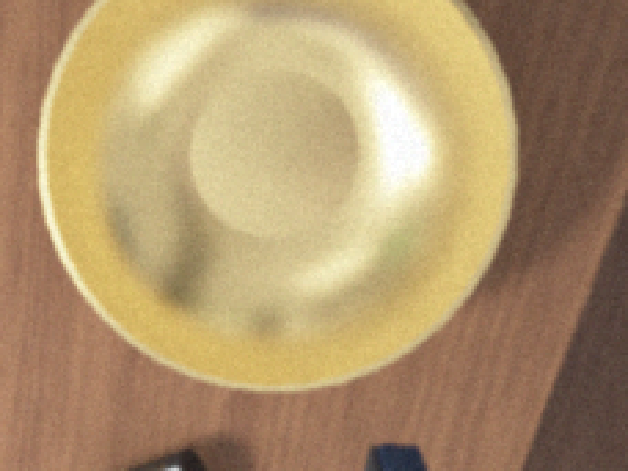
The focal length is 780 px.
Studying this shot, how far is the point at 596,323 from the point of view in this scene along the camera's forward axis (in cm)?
120.0

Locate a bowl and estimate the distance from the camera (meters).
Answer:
[276, 152], 0.364 meters

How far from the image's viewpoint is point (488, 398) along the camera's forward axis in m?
0.398

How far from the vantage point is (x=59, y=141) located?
324 millimetres

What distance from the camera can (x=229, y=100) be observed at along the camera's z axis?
0.358m

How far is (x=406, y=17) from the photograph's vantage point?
324 mm
